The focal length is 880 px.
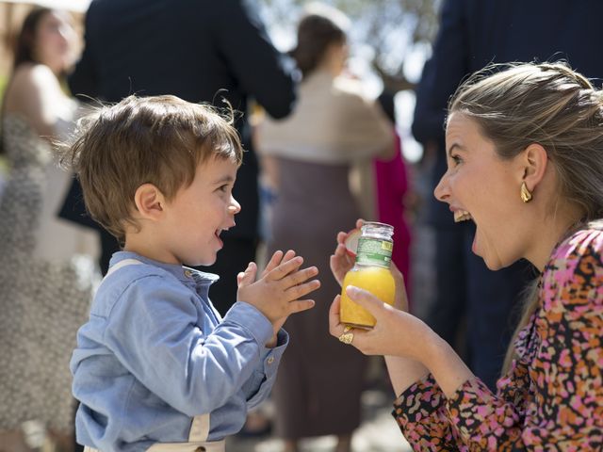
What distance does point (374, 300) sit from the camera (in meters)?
1.85

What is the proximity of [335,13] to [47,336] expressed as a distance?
2.16 m

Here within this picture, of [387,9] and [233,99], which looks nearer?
[233,99]

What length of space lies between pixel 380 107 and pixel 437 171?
1.58 meters

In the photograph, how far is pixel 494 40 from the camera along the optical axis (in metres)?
3.11

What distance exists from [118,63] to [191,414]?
1744mm

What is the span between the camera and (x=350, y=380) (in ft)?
14.6

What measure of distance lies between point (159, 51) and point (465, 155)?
1419mm

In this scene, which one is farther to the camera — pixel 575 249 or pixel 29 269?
pixel 29 269

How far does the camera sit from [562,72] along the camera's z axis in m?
2.02

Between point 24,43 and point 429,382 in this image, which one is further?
point 24,43

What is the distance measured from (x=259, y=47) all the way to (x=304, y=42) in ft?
4.90

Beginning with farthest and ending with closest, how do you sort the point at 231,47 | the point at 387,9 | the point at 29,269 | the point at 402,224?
the point at 387,9, the point at 402,224, the point at 29,269, the point at 231,47

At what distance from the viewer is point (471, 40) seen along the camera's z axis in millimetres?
3230

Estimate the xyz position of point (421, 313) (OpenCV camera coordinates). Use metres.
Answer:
(0.90, 0.65, 6.63)

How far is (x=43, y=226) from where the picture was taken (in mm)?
4180

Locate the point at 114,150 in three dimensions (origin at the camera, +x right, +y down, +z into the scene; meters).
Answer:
(-0.42, -0.17, 1.98)

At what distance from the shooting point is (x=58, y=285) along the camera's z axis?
418 cm

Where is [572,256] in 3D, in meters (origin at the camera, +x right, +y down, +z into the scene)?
(0.52, 0.06, 1.71)

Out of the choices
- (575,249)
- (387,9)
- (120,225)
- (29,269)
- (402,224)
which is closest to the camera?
(575,249)

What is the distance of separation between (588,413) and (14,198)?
3186mm

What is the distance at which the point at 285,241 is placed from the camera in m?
4.46

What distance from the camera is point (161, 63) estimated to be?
3.07 m
